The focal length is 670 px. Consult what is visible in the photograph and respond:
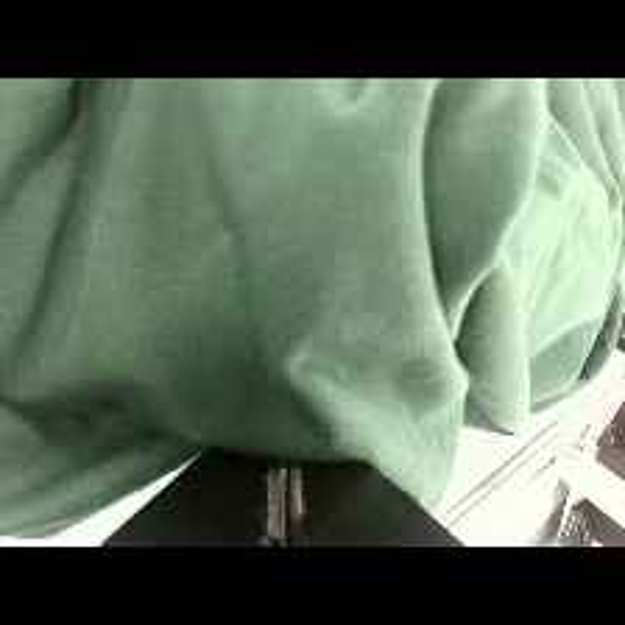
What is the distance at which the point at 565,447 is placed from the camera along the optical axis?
0.526 metres

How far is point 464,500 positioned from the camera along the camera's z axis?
417 millimetres

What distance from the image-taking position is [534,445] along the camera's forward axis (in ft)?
1.551

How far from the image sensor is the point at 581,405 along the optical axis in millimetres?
518

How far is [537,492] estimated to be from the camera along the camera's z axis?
521 millimetres

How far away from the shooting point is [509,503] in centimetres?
48.3

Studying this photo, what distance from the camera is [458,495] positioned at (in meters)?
0.406

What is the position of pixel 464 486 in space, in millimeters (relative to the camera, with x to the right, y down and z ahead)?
(106, 100, 409)

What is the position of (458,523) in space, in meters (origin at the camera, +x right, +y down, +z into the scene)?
(0.106, 0.126, 0.424)

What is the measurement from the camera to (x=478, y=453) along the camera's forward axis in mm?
404

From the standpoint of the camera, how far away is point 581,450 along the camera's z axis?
56.4 cm
